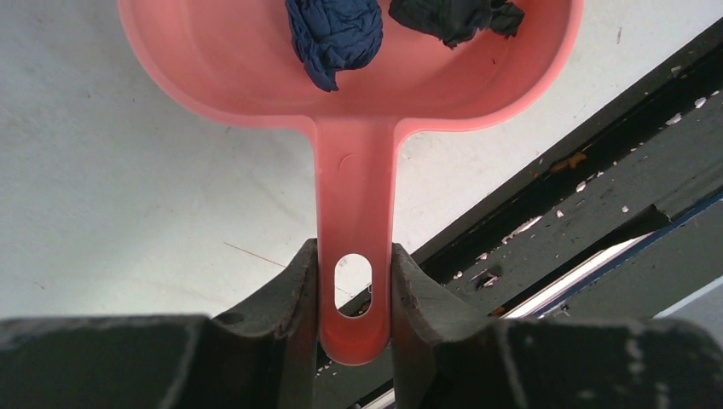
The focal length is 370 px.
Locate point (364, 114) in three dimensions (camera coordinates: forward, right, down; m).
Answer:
(0.113, 0.000, -0.028)

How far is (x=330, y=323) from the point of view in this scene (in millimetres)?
121

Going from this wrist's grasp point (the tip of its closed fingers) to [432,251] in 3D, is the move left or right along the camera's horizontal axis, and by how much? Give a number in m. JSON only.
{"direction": "right", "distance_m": 0.041}

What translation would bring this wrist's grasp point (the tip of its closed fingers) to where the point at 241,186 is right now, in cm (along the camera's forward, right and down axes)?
(2.5, -5.7, -2.7)

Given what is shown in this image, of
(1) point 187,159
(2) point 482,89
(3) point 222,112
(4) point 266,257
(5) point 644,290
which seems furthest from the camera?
(5) point 644,290

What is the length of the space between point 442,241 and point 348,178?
104 mm

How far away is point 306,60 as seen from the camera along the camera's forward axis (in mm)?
124

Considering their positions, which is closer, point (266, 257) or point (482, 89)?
point (482, 89)

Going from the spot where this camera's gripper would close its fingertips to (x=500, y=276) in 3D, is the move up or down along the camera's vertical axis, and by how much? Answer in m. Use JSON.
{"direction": "down", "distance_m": 0.024}

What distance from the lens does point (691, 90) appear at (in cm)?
18.0

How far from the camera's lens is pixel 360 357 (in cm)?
12.1

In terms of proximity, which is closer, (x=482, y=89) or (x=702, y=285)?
(x=482, y=89)

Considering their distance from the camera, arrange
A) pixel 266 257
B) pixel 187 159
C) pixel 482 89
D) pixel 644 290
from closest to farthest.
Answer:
1. pixel 482 89
2. pixel 187 159
3. pixel 266 257
4. pixel 644 290

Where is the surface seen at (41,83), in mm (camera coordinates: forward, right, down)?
(147, -131, -50)

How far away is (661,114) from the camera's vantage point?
183mm

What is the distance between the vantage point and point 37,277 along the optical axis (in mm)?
183

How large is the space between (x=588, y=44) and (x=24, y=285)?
0.298 m

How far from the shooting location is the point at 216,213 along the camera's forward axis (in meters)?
0.179

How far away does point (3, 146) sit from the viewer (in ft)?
0.510

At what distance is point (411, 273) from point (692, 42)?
7.15 inches

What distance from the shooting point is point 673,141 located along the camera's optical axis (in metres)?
0.188

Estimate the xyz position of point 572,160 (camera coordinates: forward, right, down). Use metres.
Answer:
(0.192, 0.110, -0.024)

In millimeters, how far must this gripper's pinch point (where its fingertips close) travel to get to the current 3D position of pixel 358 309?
80

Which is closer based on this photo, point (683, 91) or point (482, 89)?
point (482, 89)

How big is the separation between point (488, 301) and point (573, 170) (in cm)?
8.9

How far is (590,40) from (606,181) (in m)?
0.074
